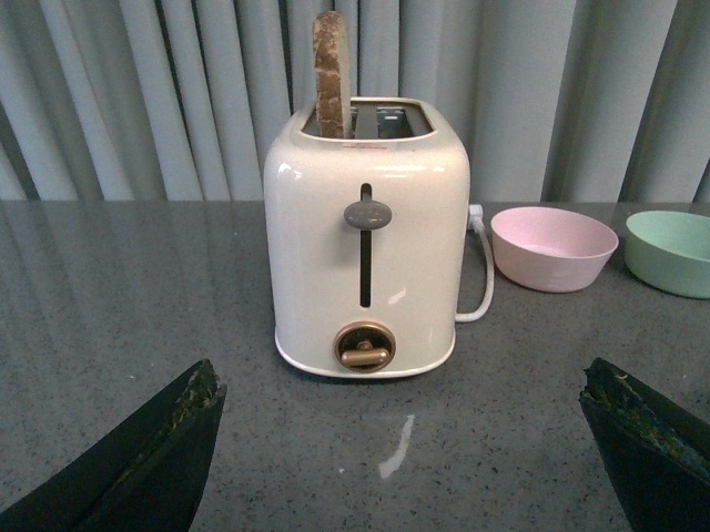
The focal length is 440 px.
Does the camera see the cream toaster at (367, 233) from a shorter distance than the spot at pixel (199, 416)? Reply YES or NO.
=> NO.
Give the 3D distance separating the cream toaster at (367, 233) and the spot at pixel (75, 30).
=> 513 mm.
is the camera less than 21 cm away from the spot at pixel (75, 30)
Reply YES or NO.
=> NO.
